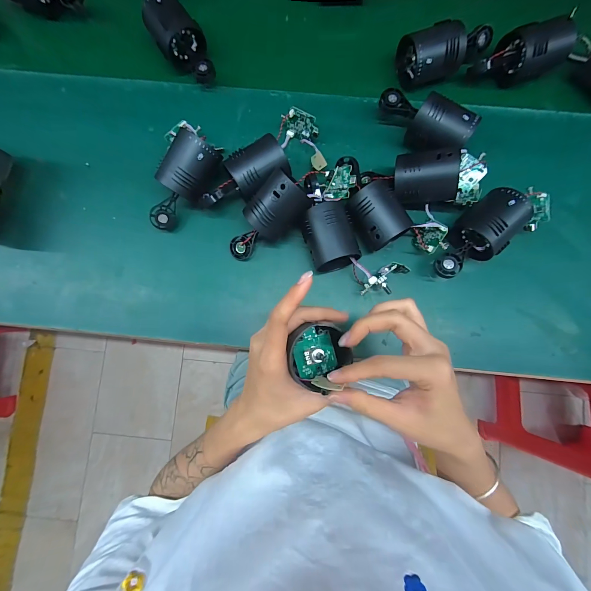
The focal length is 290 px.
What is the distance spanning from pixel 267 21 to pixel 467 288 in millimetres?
516

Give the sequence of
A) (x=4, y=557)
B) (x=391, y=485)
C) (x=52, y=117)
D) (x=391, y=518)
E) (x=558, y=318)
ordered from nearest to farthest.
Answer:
(x=391, y=518), (x=391, y=485), (x=558, y=318), (x=52, y=117), (x=4, y=557)

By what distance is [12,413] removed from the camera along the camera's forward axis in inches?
43.77

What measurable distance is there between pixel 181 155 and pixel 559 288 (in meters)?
0.485

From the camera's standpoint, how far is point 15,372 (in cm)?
112.5

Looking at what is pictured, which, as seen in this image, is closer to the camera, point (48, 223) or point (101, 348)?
point (48, 223)

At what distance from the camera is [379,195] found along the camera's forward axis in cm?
31.5

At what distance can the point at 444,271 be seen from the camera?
33.0cm

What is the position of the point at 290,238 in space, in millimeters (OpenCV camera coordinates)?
(-6, -73, 365)

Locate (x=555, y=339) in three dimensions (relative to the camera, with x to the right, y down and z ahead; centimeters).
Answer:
(31.9, 5.4, 35.2)

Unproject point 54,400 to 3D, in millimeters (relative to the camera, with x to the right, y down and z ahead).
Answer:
(-933, 407, 1107)

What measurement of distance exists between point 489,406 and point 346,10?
3.970 feet

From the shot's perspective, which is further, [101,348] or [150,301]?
[101,348]

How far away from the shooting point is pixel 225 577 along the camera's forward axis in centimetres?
18.8

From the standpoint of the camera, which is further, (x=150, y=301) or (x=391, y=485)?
(x=150, y=301)

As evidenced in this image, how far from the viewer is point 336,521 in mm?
227

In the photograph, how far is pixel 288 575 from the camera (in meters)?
0.192

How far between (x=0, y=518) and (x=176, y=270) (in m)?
1.437

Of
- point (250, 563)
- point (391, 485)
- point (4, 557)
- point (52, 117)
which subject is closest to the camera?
point (250, 563)

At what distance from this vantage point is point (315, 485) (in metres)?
0.262

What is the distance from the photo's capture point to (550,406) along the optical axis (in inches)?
41.44

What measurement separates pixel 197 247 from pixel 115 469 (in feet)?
3.776

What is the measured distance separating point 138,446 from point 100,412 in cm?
19.5
